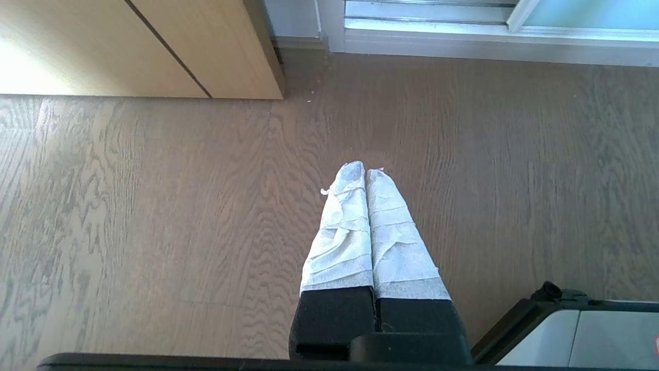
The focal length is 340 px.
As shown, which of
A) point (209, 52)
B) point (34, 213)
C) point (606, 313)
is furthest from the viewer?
point (34, 213)

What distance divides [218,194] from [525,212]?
599mm

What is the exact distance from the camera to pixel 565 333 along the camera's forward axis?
14.37 inches

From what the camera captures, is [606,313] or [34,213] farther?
[34,213]

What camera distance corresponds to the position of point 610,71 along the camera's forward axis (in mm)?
696

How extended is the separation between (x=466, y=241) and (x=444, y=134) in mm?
217

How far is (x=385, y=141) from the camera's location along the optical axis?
68.5 centimetres

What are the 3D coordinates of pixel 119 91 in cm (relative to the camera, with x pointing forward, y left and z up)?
(68.8, 42.9, 20.3)

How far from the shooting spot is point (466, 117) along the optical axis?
2.261 ft

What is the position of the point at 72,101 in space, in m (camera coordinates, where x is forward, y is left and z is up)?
(0.727, 0.556, 0.195)

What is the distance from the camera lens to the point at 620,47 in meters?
0.65

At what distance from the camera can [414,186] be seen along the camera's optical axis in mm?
662

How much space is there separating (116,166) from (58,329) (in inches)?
12.70

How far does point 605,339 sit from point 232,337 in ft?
1.79

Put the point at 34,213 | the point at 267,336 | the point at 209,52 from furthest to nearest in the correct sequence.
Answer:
1. the point at 34,213
2. the point at 267,336
3. the point at 209,52

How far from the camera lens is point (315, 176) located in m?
0.67

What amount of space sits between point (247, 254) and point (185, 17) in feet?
1.33

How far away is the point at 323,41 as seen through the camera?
676 millimetres

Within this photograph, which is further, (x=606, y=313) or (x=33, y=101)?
(x=33, y=101)

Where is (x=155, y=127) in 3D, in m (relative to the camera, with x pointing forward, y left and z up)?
(0.708, 0.365, 0.135)

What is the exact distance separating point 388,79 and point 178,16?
0.42 metres

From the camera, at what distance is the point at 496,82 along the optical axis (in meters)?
0.70

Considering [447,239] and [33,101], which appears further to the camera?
[33,101]
